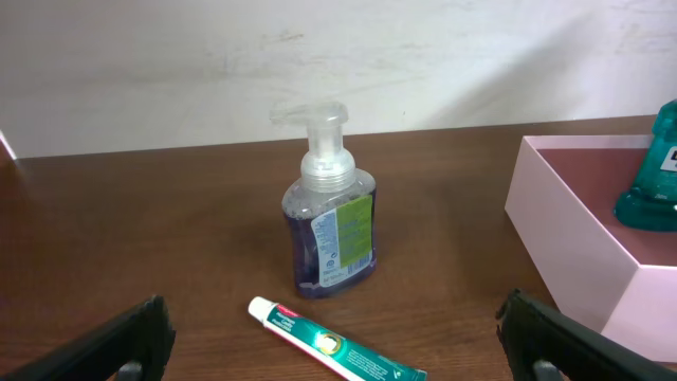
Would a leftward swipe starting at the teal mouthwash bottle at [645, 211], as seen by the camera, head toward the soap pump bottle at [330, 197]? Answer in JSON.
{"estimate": "yes"}
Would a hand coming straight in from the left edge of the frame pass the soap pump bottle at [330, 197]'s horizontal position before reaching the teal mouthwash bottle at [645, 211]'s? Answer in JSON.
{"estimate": "yes"}
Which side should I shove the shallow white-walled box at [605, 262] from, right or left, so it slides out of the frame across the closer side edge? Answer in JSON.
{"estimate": "left"}
